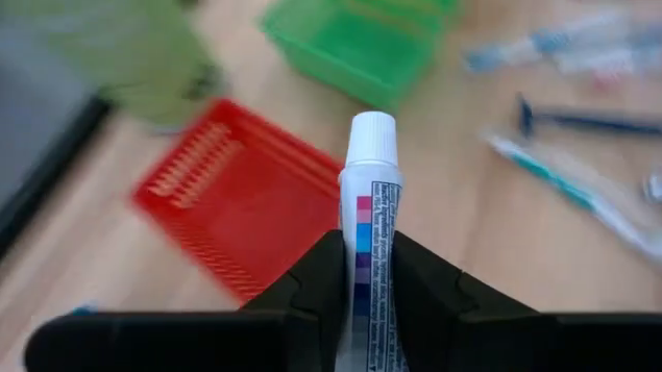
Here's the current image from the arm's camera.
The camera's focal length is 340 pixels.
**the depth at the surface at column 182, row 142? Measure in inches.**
10.7

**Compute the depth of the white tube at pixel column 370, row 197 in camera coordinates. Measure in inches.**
3.7

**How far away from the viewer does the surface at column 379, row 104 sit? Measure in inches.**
12.3

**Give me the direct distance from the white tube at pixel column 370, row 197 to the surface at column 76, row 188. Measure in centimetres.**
36.6

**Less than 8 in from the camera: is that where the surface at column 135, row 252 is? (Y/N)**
N.

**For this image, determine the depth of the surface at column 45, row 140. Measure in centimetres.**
36.9

